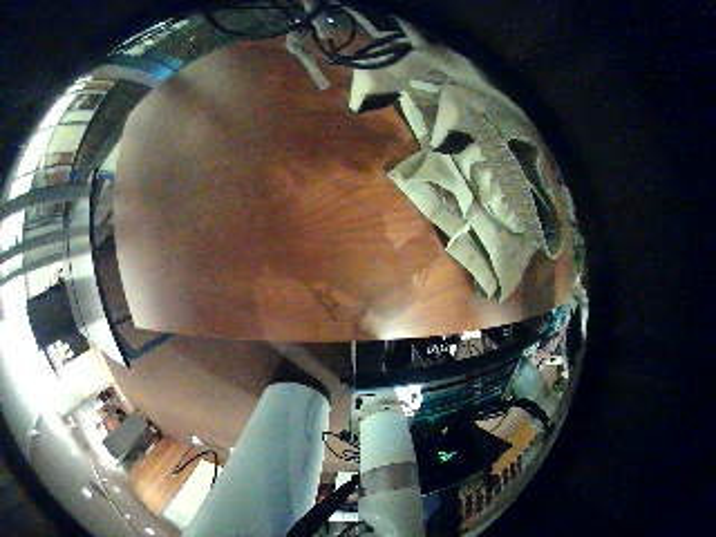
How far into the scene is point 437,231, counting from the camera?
It's 12.7 cm away.

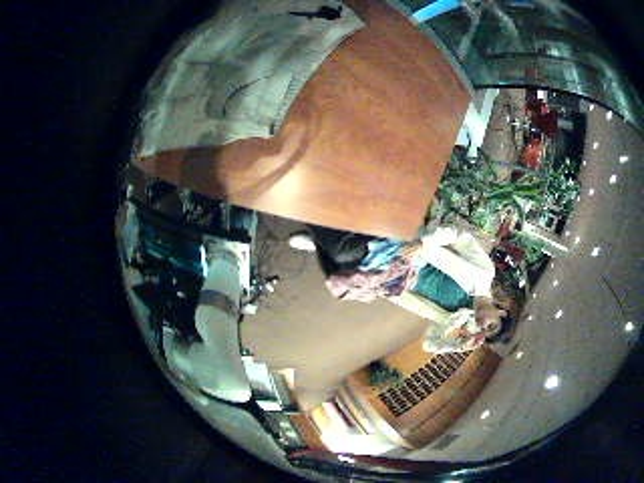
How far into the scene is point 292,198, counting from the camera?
It's 27.0 cm away.

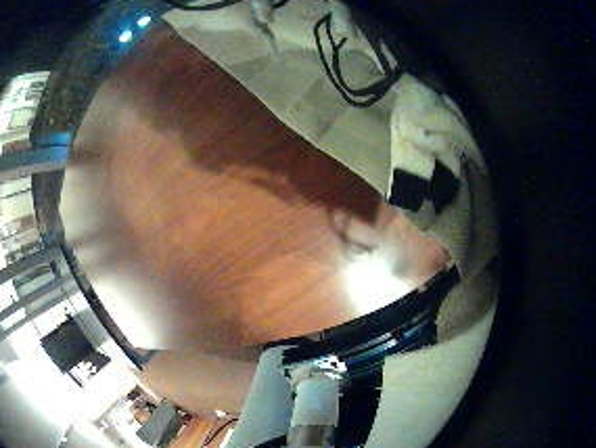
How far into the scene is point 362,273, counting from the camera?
It's 17.4 cm away.

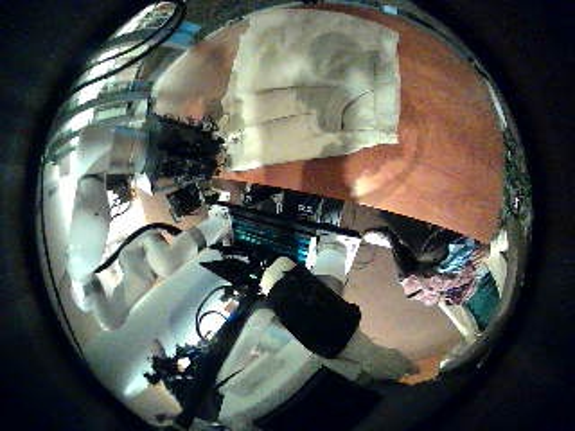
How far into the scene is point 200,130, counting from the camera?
It's 21.0 cm away.

